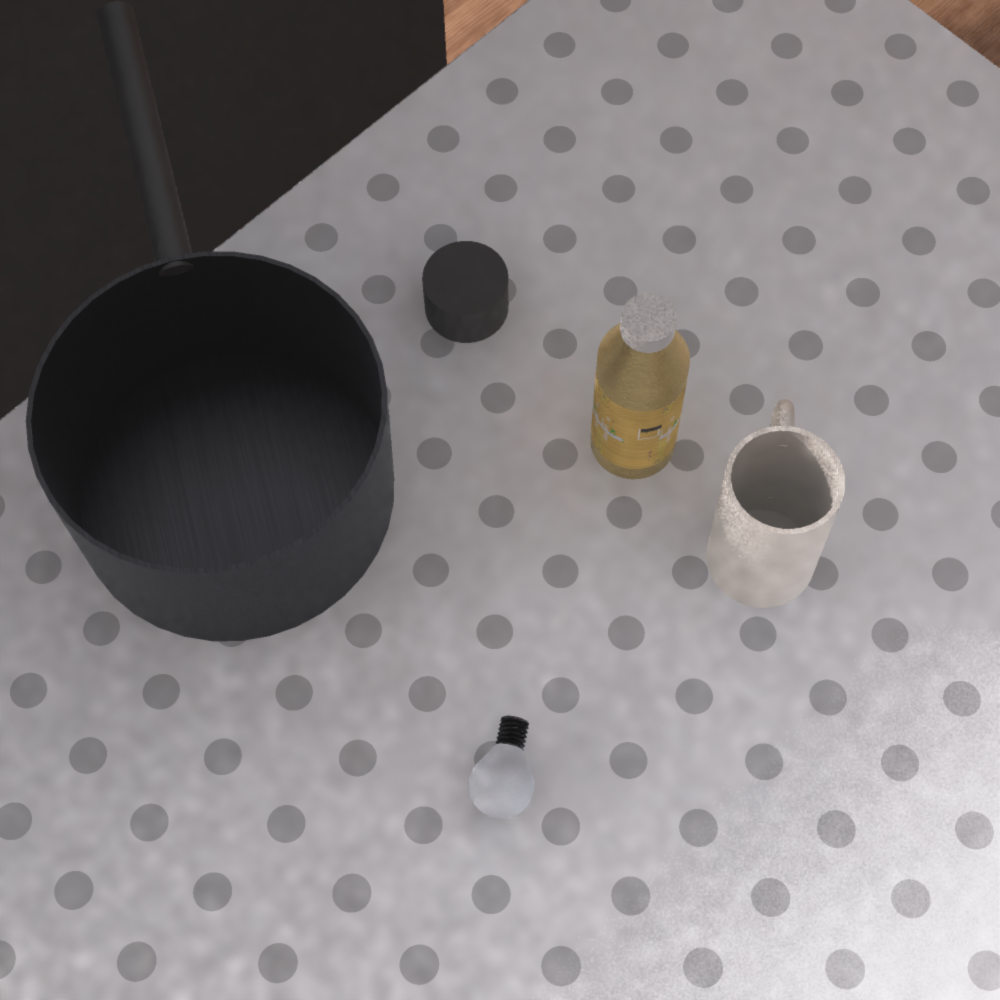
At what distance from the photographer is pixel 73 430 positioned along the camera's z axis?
1.103 meters

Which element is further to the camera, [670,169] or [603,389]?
[670,169]

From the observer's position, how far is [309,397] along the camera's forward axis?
1153 millimetres

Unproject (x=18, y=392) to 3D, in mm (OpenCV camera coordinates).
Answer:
(-457, -102, 1758)

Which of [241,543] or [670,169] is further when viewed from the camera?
[670,169]

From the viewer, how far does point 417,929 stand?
1022 millimetres

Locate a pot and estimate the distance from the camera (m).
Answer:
(211, 418), 1.147 m

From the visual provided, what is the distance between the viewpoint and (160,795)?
3.458 feet

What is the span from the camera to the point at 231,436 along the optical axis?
114.2 cm

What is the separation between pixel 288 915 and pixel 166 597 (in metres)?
0.188

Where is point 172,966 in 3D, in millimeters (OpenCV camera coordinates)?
(-179, 255, 1015)

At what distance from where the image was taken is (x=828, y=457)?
101.9cm

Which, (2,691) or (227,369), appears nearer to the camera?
(2,691)

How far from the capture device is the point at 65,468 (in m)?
1.093

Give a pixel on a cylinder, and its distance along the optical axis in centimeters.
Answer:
(466, 291), 114.7 centimeters

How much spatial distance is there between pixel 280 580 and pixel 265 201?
906 millimetres

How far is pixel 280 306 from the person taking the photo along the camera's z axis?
110.6 cm

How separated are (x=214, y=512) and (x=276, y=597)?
0.104m

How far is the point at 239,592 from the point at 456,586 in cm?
14.5
